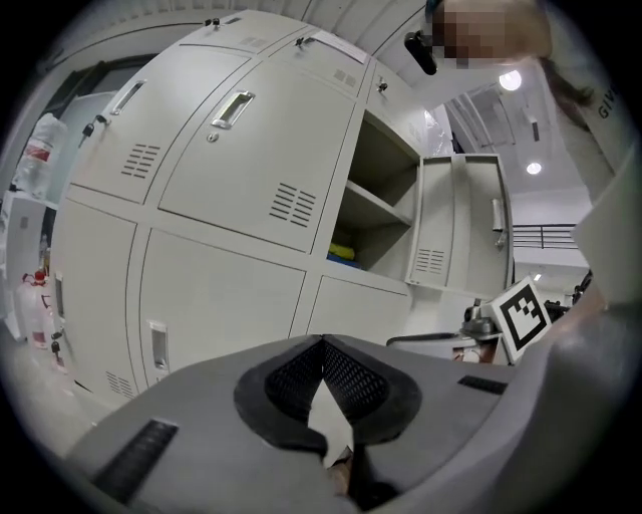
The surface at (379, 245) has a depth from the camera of 22.3 inches.
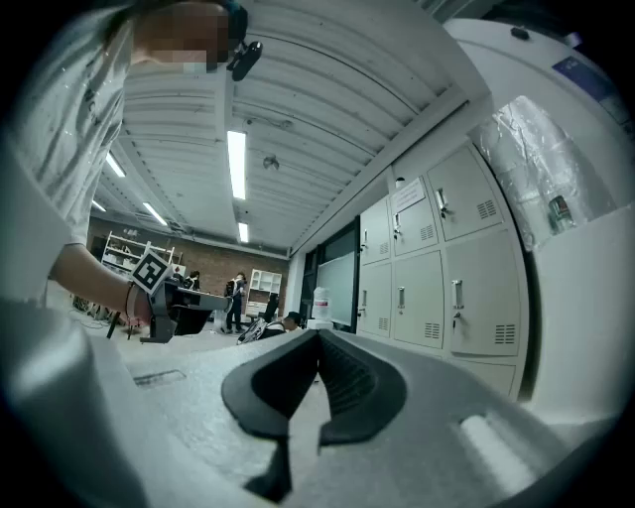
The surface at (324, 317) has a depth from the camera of 80.0 inches.
